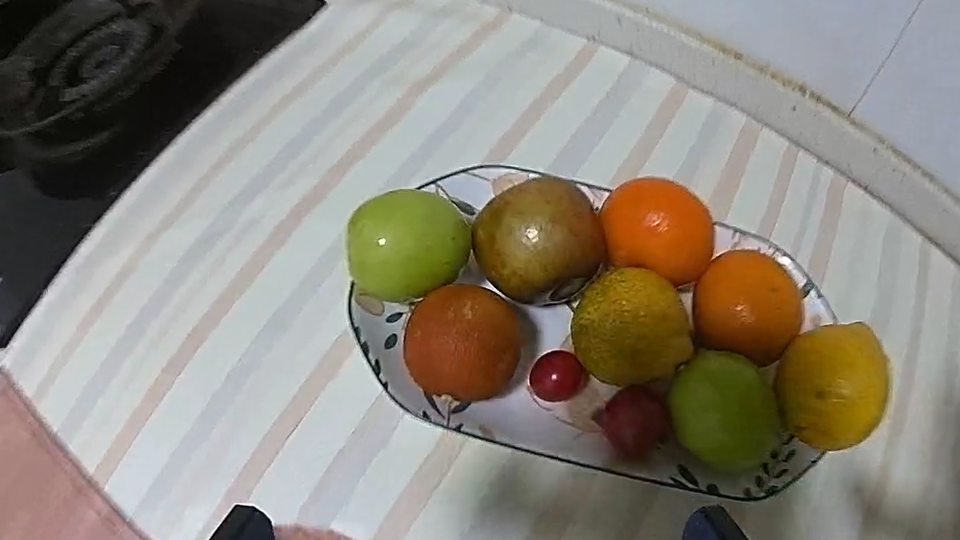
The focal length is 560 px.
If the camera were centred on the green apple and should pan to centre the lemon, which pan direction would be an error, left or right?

Left.

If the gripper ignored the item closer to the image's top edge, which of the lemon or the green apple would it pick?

The lemon.

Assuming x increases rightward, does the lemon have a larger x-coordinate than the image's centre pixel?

Yes.

